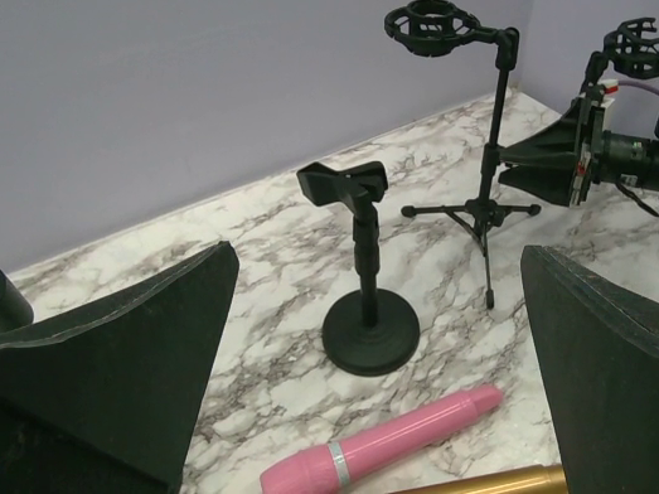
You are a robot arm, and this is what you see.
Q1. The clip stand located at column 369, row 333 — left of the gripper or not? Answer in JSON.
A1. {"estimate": true}

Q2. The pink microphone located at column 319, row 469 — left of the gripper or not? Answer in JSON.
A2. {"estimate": true}

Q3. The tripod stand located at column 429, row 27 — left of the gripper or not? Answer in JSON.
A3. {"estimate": false}

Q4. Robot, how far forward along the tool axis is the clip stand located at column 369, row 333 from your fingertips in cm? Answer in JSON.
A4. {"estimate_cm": 15.0}

